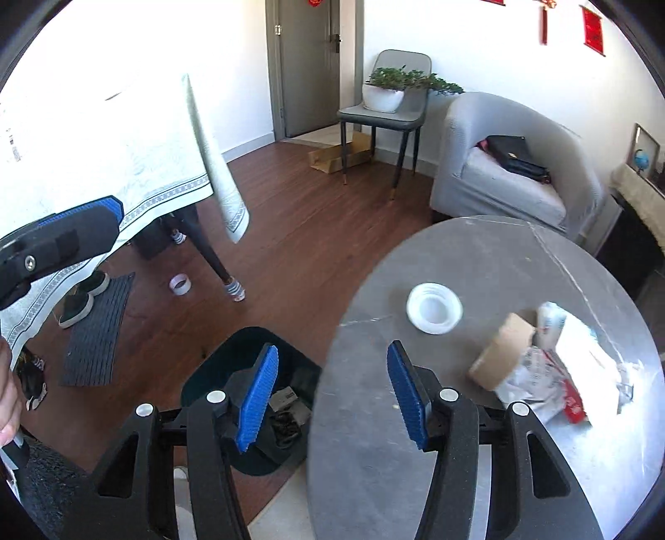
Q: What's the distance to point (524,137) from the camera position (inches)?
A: 34.8 inches
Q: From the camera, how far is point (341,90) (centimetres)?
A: 220.3 centimetres
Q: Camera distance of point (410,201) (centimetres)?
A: 127.5 centimetres
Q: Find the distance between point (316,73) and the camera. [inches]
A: 73.1 inches
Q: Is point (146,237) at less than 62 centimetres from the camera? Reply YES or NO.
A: NO
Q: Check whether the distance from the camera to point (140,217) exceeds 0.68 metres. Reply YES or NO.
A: NO
